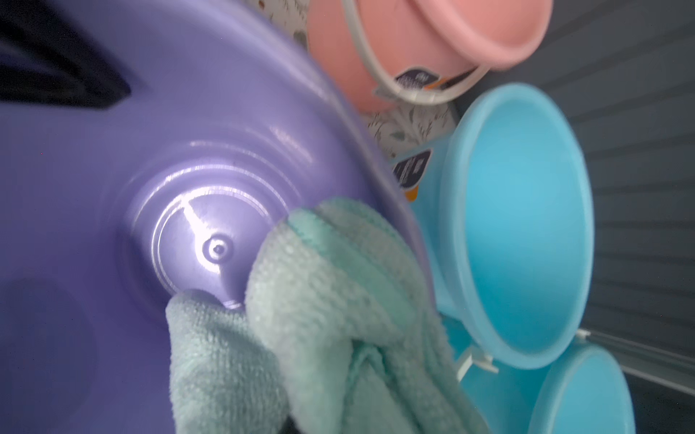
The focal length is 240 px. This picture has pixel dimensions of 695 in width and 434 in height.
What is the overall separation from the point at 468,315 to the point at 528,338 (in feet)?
0.31

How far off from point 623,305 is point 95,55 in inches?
27.95

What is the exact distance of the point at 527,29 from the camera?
0.756 feet

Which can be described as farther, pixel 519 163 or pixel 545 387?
pixel 519 163

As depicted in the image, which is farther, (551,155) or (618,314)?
(618,314)

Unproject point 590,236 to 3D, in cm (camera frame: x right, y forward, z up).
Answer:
(26.7, 25.6, -2.3)

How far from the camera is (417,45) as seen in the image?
204mm

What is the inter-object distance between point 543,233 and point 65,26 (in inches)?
15.05

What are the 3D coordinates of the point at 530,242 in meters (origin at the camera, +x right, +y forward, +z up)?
(0.225, 0.282, -0.031)

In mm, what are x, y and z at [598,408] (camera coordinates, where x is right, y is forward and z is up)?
(308, 287, -215)

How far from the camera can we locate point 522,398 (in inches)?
8.78

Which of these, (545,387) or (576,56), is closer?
(545,387)

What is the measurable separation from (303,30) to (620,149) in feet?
1.52

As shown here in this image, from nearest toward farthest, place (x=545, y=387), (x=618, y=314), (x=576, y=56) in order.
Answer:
(x=545, y=387) < (x=576, y=56) < (x=618, y=314)

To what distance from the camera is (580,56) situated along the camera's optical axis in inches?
12.99

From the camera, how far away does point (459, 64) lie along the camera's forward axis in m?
0.21

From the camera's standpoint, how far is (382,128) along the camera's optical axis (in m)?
0.37

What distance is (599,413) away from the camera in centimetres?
28.8

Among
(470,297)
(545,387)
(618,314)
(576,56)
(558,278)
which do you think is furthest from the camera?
(618,314)

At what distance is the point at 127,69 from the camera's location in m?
0.09

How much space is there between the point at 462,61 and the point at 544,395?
27.3 cm

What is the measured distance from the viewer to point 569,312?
22.4cm

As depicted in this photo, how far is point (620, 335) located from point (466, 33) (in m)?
0.62
